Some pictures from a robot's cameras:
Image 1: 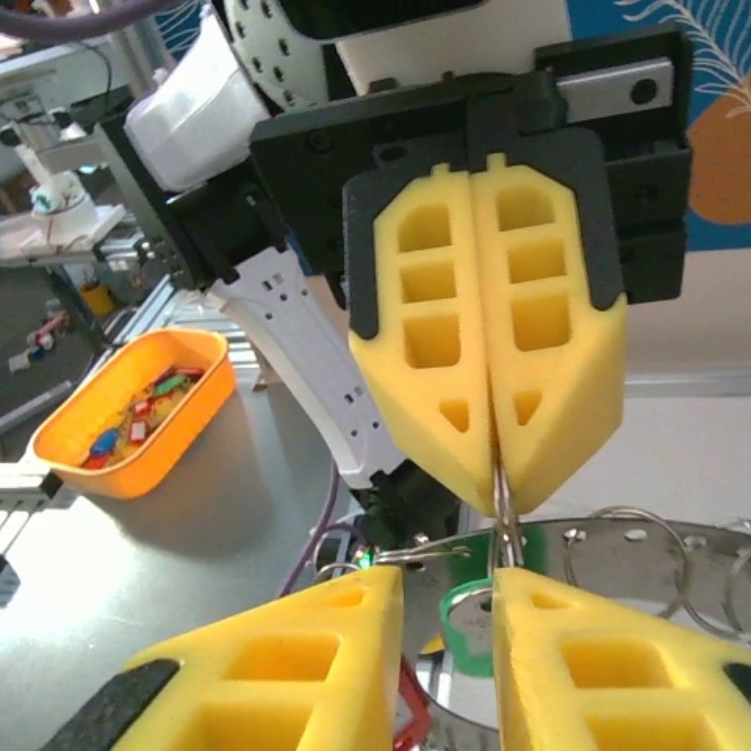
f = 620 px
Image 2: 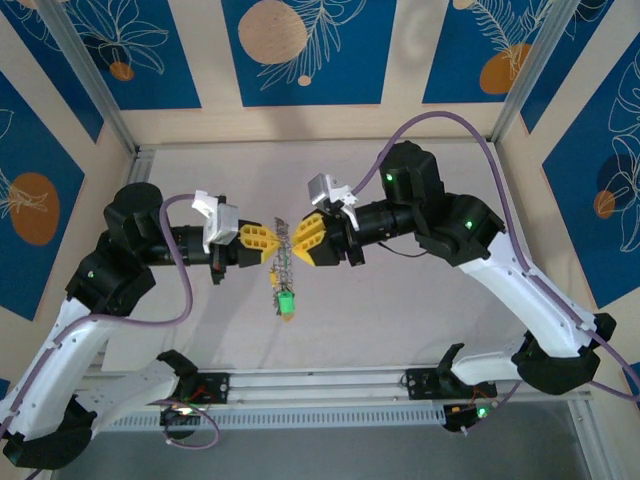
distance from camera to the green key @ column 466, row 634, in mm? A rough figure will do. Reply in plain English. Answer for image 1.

119 mm from the camera.

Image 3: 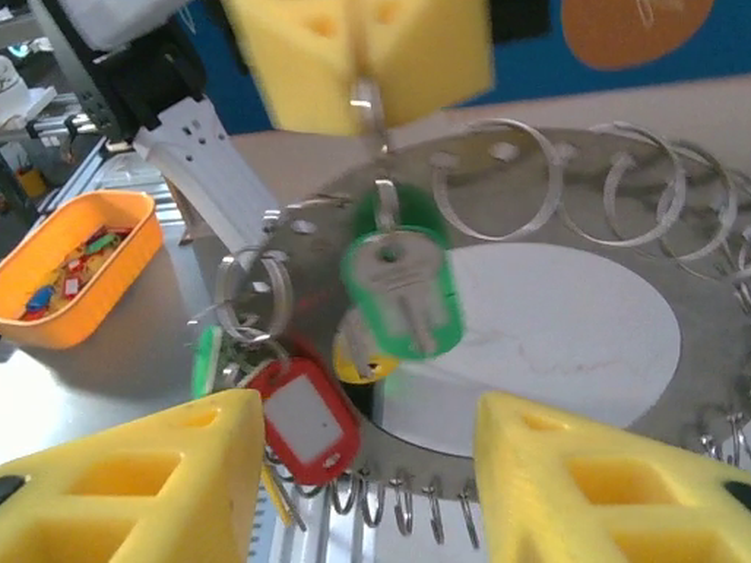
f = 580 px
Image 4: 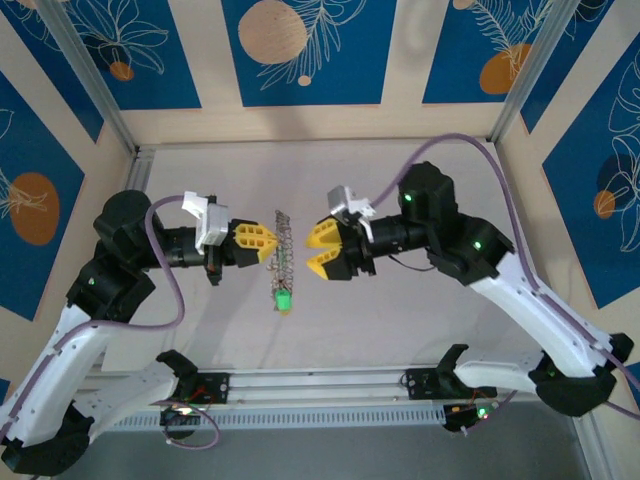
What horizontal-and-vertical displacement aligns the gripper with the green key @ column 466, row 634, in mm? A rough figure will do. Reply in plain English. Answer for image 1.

4 mm right and 26 mm down to line up with the green key @ column 466, row 634.

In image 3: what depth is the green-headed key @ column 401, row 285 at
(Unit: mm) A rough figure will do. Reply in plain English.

Roughly 110 mm from the viewpoint.

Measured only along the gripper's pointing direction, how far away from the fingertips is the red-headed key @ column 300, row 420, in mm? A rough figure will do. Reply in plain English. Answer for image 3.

It's 37 mm.

